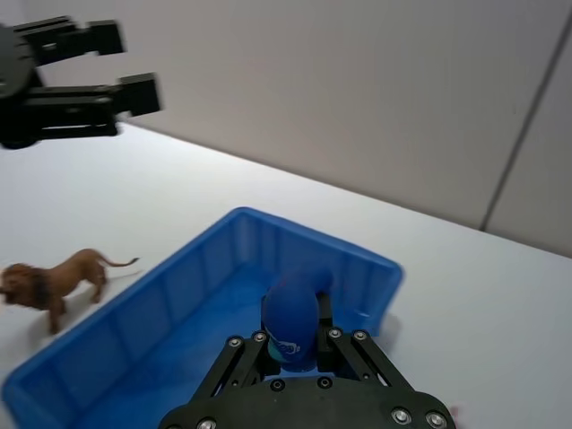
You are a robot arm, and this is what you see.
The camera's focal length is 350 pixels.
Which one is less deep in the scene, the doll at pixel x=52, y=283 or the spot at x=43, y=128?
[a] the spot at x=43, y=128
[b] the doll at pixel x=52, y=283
a
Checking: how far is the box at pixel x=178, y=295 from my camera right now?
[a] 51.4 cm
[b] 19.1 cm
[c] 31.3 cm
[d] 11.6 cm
c
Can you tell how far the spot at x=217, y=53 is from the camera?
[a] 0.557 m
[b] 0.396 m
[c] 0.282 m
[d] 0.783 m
a
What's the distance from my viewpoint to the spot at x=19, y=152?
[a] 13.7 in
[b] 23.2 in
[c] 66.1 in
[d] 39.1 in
b
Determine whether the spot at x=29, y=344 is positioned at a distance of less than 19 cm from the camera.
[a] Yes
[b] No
b
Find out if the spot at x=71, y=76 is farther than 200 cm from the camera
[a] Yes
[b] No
b
